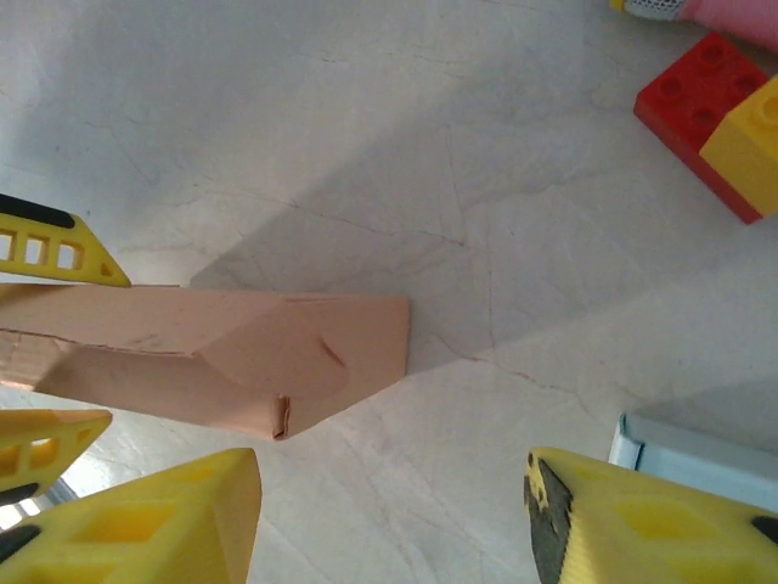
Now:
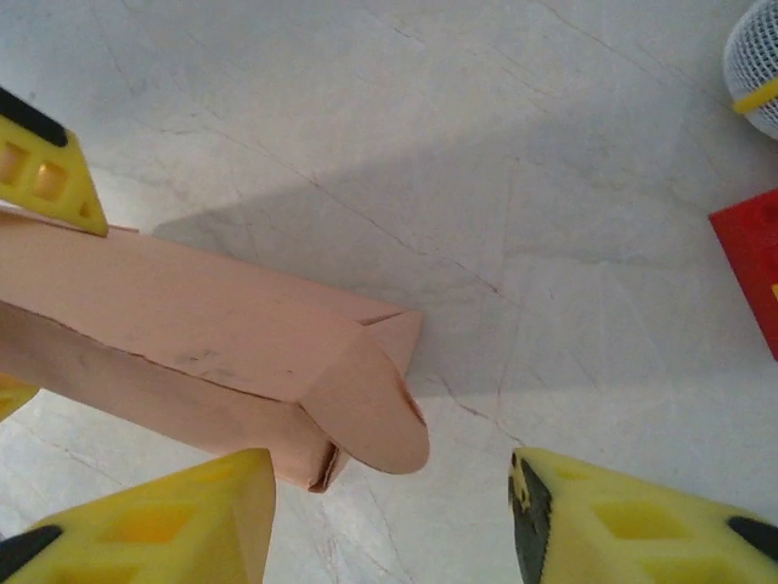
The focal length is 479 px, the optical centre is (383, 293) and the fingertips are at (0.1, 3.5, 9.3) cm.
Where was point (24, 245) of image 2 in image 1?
[62, 298]
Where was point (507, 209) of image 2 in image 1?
[452, 171]
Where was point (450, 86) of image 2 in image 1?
[377, 88]
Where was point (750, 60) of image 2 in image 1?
out of view
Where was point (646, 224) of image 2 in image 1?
[577, 139]
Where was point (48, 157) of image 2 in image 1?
[63, 238]
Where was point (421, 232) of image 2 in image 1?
[387, 216]
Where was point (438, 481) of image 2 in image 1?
[460, 432]
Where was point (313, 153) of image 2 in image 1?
[287, 182]
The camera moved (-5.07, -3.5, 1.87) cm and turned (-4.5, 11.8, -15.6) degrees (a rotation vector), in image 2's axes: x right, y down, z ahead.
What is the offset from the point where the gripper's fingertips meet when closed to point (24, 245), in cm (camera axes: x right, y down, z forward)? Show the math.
Same point in image 1: (62, 298)
Lens distortion: small
With the camera's turn undone = (62, 298) rotated by (4.5, -11.8, 15.6) degrees = (-91, 139)
Parallax in x = -91 − 24 = -115 px
Pixels from centre = -91 − 383 = -474 px
Depth = (focal length × move right − pixels from centre × move ahead) / parallax = (479 × (-5.07) − (-474) × 1.87) / (-115) = (-2428.53 − (-886.38)) / (-115) = -1542.15 / (-115) = 13.4 cm
Right of the camera ≈ -10.2 cm
Down from the camera ≈ -1.4 cm
From the fingertips = (right, down, depth) − fingertips = (-10.2, -1.4, 13.4) − (0.1, 3.5, 9.3) = (-10.3, -4.9, 4.1) cm
If I closed now, would that point be between the fingertips? no
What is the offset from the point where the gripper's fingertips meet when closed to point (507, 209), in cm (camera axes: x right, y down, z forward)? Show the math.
Same point in image 1: (452, 171)
Lens distortion: small
With the camera's turn undone = (452, 171) rotated by (4.5, -11.8, 15.6) degrees = (390, 143)
Parallax in x = 390 − 507 = -117 px
Pixels from centre = 390 − 383 = 7 px
Depth = (focal length × move right − pixels from centre × move ahead) / parallax = (479 × (-5.07) − 7 × 1.87) / (-117) = (-2428.53 − 13.09) / (-117) = -2441.62 / (-117) = 20.9 cm
Right of the camera = (x − centre x) × depth / focal length = (507 − 383) × 20.9 / 479 = 5.4 cm
Down from the camera = (y − centre y) × depth / focal length = (209 − 293) × 20.9 / 479 = -3.7 cm
From the fingertips = (right, down, depth) − fingertips = (5.4, -3.7, 20.9) − (0.1, 3.5, 9.3) = (5.3, -7.2, 11.6) cm
If I closed now, would that point be between the fingertips? no
